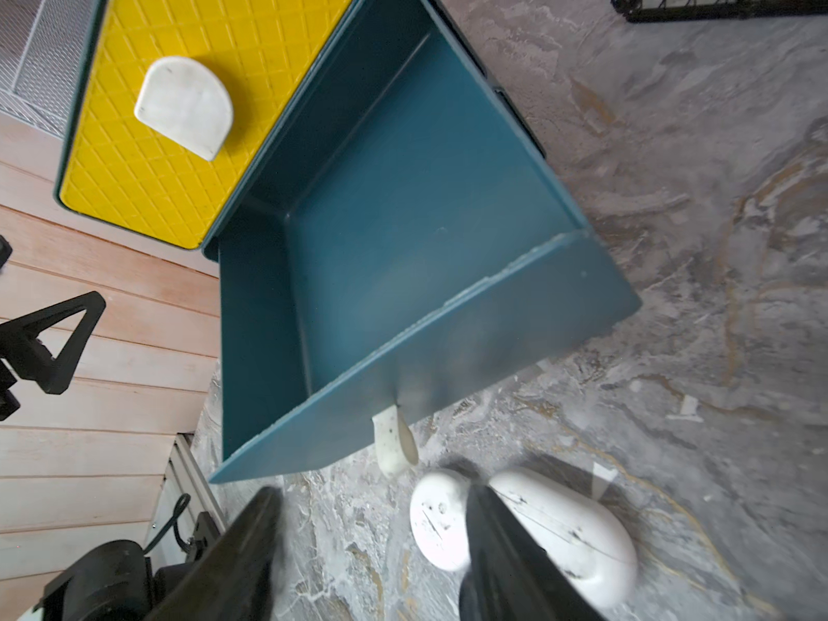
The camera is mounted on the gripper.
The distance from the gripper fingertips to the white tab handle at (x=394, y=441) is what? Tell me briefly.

Roughly 3.5 cm.

